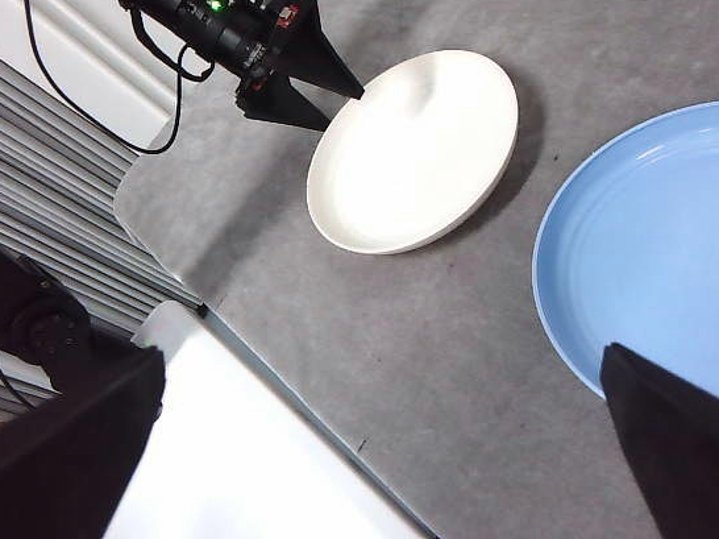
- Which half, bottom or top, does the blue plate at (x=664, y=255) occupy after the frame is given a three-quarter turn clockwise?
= top
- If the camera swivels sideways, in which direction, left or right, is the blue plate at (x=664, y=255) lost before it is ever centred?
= left
